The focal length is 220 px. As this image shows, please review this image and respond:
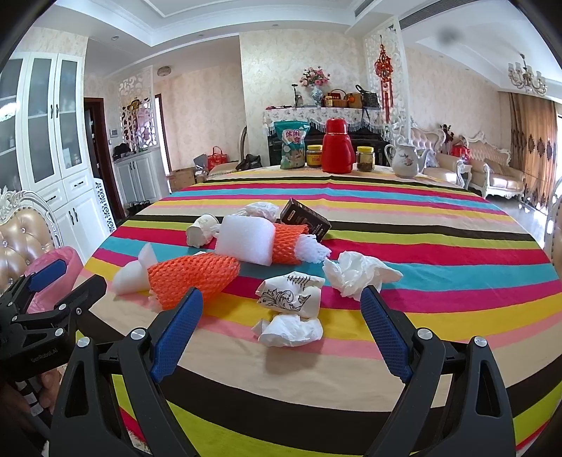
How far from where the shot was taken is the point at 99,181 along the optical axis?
5.431 ft

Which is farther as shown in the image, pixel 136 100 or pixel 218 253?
pixel 136 100

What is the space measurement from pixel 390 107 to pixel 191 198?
2590 millimetres

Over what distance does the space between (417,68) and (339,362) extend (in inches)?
163.78

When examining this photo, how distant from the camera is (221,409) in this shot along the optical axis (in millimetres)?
142

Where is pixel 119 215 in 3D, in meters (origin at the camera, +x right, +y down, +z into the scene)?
(-2.664, -0.277, 2.799)

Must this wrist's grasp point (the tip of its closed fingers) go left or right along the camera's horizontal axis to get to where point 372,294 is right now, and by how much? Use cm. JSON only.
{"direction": "right", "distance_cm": 4.6}

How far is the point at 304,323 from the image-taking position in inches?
8.08

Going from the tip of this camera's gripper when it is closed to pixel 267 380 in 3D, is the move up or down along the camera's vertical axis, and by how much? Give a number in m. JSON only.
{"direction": "down", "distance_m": 0.105}

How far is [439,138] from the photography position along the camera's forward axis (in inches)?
99.73

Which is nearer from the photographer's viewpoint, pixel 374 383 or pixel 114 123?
pixel 374 383

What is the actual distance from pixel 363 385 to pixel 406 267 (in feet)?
0.685

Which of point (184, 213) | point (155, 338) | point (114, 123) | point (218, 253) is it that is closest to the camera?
point (155, 338)

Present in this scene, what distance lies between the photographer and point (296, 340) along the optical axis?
186 millimetres

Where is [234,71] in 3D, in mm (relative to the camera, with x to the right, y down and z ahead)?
(-911, -3061, 3241)

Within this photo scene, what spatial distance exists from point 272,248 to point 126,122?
3.922m

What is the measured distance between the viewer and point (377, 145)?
2429mm

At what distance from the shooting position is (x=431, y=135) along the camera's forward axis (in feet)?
8.471

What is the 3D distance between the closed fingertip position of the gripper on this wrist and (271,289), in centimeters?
8.6

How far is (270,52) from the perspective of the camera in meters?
2.184

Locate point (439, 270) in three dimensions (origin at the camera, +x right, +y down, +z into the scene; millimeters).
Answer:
(254, 61, 280)

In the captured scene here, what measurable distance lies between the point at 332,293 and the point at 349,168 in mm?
720

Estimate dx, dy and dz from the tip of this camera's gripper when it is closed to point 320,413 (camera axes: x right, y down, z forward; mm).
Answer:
(31, 118, 7)

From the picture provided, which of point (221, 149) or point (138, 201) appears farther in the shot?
point (221, 149)

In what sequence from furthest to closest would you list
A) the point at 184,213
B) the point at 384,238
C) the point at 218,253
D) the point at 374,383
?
the point at 184,213
the point at 384,238
the point at 218,253
the point at 374,383

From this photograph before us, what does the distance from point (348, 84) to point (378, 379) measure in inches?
128.64

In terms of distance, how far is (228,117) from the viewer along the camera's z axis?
3.666m
